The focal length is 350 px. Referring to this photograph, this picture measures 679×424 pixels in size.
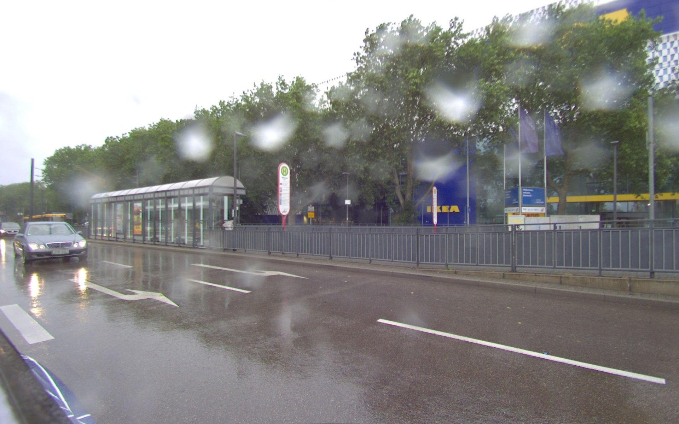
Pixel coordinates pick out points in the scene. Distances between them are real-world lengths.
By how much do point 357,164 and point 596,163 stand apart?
19731mm

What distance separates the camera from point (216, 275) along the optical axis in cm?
1428

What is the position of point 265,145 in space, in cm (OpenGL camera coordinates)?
(-749, 690, -3842)

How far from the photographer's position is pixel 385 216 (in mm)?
66936

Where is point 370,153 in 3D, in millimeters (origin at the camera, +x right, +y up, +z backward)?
(3202, 5026, -31584)

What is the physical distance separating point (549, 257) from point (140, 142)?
68.4 metres

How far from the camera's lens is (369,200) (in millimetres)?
49987

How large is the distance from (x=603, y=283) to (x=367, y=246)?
5156mm

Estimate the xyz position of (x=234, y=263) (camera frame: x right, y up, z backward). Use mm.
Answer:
(-3190, -1647, -11342)

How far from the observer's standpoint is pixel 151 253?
15.8 metres

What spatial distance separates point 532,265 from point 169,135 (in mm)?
62846

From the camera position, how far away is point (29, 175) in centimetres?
4170

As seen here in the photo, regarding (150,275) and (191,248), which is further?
(191,248)

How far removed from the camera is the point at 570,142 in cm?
3291

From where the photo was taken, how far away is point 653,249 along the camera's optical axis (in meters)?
5.82

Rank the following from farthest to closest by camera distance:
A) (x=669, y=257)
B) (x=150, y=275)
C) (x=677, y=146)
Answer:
(x=677, y=146), (x=150, y=275), (x=669, y=257)

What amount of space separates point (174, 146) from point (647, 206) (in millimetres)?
63301

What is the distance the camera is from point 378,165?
31.4 meters

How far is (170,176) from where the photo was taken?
56493mm

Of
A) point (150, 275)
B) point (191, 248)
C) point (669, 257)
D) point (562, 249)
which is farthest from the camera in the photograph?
point (191, 248)

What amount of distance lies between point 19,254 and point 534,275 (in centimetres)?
1620

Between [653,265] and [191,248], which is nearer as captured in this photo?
[653,265]

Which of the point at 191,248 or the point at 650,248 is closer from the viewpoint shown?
the point at 650,248
